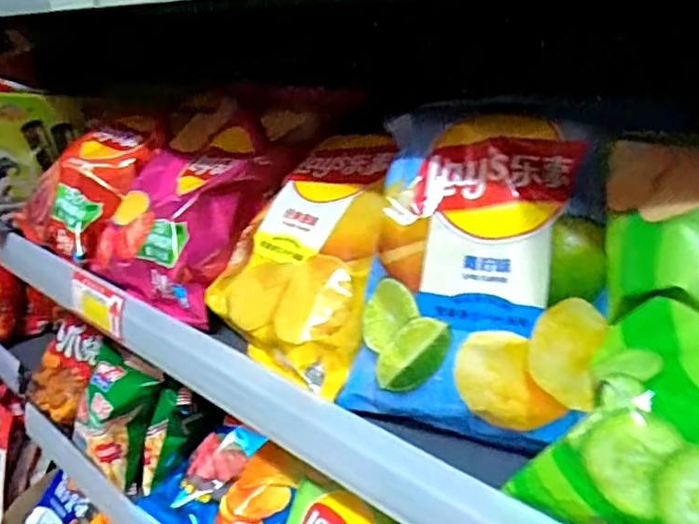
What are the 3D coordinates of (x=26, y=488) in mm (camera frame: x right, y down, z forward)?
(-482, 338, 878)

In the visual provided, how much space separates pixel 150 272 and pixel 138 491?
0.850 feet

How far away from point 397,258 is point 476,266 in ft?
0.13

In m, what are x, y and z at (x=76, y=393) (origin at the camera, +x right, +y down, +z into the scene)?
(-0.305, 0.147, 0.660)

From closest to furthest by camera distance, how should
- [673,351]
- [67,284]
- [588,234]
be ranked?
[673,351] < [588,234] < [67,284]

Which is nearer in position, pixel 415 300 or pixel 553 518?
pixel 553 518

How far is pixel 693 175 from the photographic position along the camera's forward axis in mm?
318

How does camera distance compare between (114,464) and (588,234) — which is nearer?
(588,234)

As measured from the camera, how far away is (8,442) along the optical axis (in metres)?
0.85

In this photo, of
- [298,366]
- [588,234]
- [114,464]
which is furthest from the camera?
[114,464]

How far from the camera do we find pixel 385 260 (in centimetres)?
32.8

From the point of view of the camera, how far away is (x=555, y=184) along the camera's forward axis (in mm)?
310

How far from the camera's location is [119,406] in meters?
0.57

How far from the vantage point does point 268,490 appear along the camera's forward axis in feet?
1.70

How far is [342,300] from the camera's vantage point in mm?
363

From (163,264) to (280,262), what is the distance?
10.6cm

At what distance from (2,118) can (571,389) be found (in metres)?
0.57

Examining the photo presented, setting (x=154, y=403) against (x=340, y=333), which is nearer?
(x=340, y=333)

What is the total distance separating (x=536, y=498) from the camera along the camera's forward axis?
0.25 m

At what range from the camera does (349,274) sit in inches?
14.46

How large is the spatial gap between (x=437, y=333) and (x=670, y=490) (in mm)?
121

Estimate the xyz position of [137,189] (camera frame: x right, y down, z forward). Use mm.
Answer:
(-192, -65, 537)

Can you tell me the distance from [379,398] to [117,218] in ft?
0.99
